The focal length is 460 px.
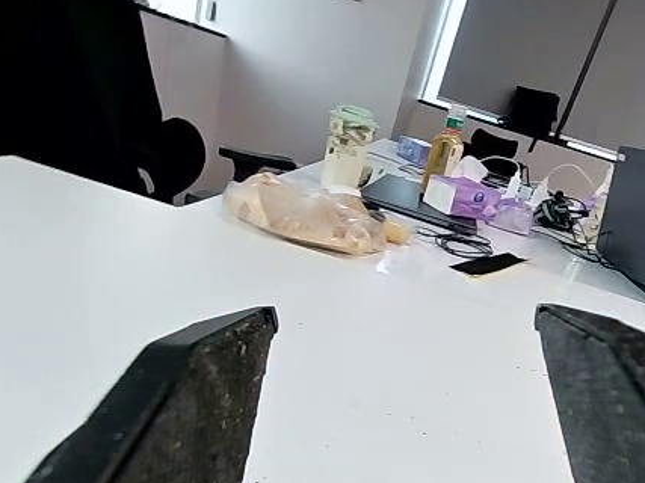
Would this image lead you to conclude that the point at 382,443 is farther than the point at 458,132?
No

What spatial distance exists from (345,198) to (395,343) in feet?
1.001

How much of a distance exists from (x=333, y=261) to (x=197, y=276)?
166 mm

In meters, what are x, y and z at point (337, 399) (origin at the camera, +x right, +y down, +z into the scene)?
(0.010, 0.105, 0.298)

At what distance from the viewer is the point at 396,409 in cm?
30.1

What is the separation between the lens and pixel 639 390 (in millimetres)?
55

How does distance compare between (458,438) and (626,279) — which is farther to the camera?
(626,279)

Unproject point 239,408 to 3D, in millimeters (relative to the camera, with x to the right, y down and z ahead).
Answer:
(-15, 30, 84)

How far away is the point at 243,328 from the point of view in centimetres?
8.8

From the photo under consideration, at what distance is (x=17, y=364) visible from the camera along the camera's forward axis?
0.910 feet

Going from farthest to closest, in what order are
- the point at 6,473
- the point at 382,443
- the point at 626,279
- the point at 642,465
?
the point at 626,279 → the point at 382,443 → the point at 6,473 → the point at 642,465

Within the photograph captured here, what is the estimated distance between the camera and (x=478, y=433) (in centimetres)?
29.1

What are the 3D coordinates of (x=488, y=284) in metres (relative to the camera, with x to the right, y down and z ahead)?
(0.225, 0.057, 0.593)

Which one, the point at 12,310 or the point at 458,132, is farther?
the point at 458,132

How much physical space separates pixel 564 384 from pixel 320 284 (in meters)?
0.393

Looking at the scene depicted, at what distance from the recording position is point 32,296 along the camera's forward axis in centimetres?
34.5

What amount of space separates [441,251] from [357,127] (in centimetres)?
28.0

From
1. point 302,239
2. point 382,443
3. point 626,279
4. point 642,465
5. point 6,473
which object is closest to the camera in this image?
point 642,465

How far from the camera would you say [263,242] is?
54.5 cm

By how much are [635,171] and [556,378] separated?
95.9cm

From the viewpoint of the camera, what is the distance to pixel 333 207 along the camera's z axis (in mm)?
608

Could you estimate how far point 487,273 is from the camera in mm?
633

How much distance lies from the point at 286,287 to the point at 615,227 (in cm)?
79.1
